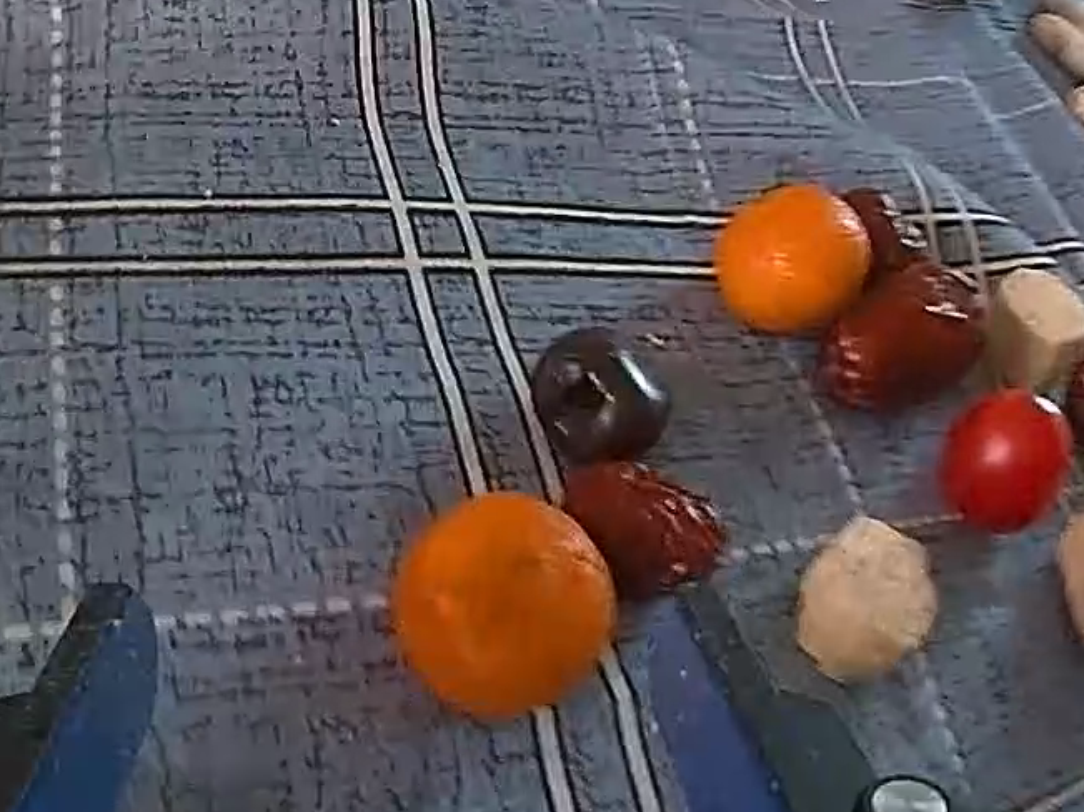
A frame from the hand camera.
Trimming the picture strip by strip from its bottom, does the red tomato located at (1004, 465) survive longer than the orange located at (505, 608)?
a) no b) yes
b) yes
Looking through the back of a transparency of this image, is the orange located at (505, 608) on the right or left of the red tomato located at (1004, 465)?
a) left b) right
b) right
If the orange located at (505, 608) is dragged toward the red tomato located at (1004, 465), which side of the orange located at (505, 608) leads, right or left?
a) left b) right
b) right
